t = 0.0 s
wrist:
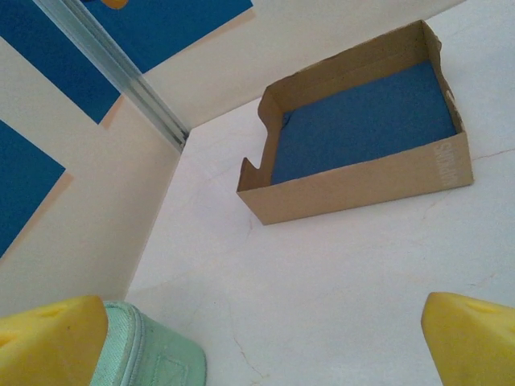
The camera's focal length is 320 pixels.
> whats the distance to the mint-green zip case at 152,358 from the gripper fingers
7.0 in
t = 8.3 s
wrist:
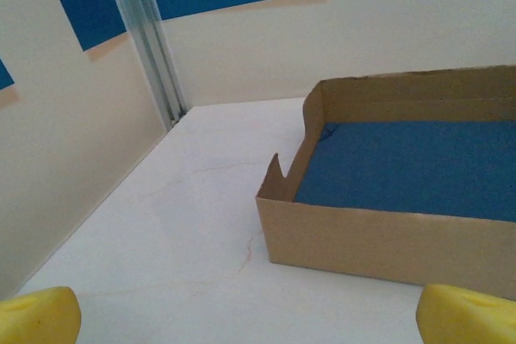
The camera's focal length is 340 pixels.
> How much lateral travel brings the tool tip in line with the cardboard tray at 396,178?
5.0 in right
